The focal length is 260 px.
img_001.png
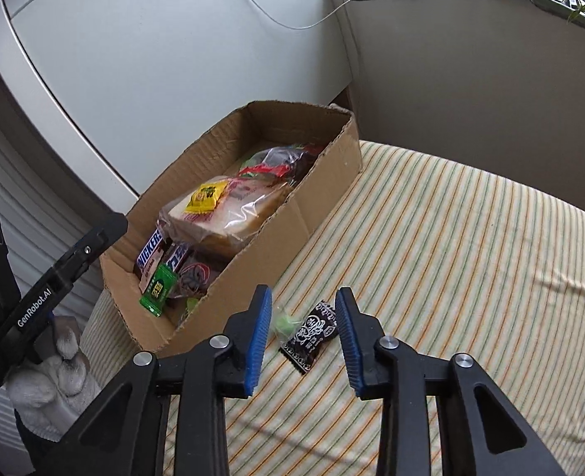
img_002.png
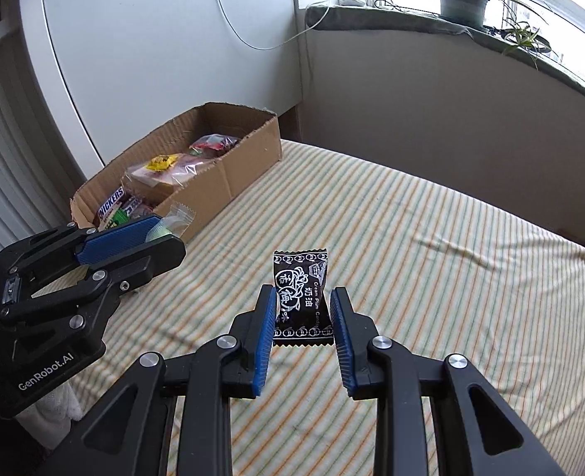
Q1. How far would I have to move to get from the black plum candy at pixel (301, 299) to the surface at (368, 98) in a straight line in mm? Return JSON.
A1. {"result_mm": 685}

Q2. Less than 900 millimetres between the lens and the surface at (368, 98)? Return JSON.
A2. {"result": true}

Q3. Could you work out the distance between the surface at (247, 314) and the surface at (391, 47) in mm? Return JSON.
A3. {"result_mm": 679}

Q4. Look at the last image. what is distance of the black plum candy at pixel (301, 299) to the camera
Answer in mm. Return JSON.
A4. {"result_mm": 119}

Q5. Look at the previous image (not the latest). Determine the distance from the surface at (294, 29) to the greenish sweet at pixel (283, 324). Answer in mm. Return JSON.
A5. {"result_mm": 538}

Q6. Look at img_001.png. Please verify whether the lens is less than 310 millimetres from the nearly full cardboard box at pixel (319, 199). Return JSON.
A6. {"result": true}

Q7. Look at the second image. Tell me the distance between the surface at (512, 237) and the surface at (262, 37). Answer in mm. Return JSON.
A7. {"result_mm": 655}

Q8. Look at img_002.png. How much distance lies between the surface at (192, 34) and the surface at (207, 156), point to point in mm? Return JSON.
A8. {"result_mm": 319}

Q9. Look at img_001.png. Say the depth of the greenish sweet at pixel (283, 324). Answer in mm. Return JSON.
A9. {"result_mm": 183}

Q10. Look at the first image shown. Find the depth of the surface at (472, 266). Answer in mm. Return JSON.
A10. {"result_mm": 160}

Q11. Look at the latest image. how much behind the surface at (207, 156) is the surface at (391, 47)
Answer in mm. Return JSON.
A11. {"result_mm": 204}

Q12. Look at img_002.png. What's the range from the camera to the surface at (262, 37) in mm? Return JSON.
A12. {"result_mm": 486}

